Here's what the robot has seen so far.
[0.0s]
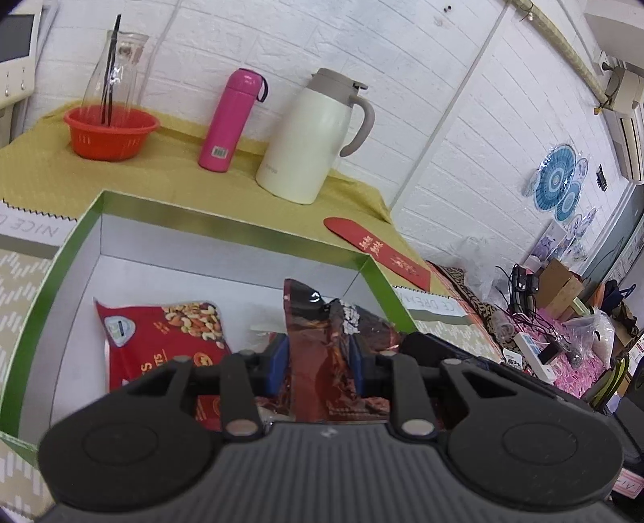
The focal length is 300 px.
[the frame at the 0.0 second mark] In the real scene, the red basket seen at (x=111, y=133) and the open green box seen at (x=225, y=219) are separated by 10.9 inches, point to point.
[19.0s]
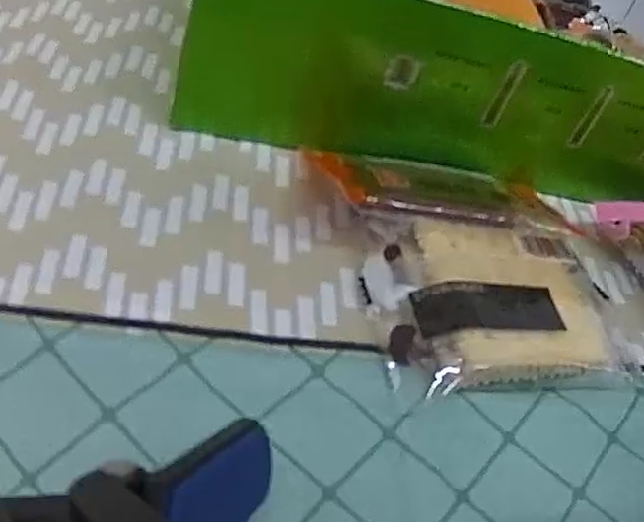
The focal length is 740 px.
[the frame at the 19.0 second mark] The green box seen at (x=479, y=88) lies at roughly 9.6 inches from the camera.
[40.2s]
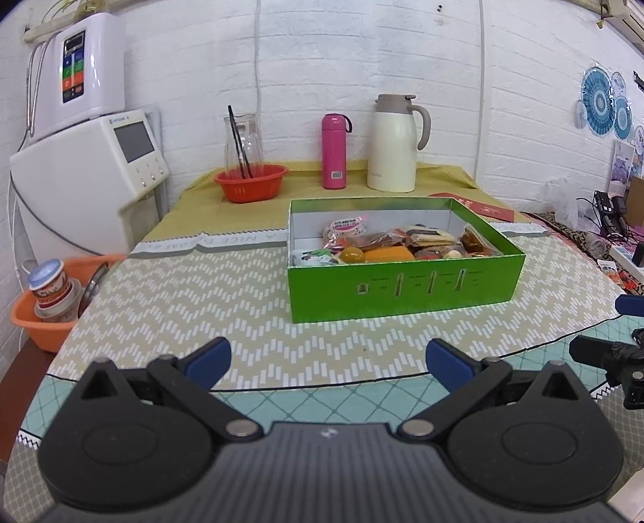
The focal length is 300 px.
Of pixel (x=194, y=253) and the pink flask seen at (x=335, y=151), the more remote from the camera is the pink flask seen at (x=335, y=151).
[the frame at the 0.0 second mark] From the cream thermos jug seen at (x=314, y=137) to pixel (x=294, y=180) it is 3.5 inches.
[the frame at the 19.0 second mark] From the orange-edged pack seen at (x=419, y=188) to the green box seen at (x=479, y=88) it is 1.7 inches.
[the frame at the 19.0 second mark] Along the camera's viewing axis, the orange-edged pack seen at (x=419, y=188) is 9.2 inches out.
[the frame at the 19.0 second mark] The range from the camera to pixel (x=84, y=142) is 9.3 inches.
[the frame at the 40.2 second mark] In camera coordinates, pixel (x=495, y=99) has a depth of 29.1 inches.
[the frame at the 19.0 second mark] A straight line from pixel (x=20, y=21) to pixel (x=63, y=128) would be 2.8 inches long.
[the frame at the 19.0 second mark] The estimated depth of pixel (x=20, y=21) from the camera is 10.7 inches.
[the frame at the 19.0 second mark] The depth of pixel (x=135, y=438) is 6.7 inches.
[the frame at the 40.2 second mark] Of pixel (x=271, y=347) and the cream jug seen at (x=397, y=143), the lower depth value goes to pixel (x=271, y=347).
